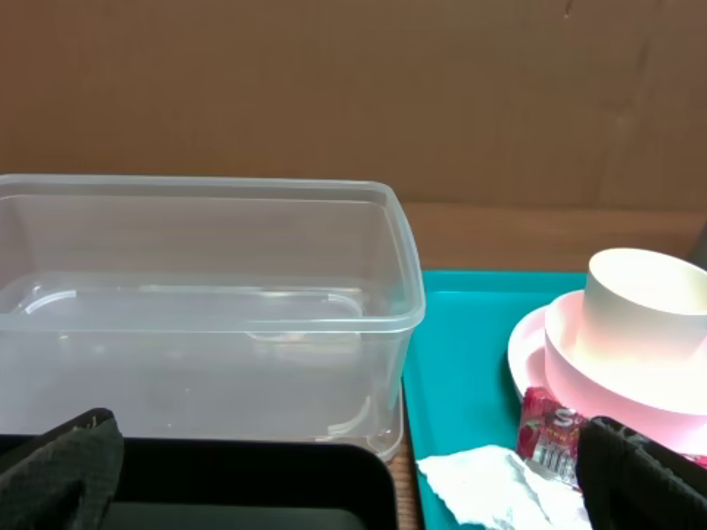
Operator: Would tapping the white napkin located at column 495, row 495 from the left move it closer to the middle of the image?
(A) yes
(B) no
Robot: (B)
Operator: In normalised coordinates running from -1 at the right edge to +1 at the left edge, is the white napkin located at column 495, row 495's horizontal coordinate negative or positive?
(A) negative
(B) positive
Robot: (A)
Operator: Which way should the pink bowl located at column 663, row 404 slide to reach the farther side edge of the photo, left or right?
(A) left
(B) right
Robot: (A)
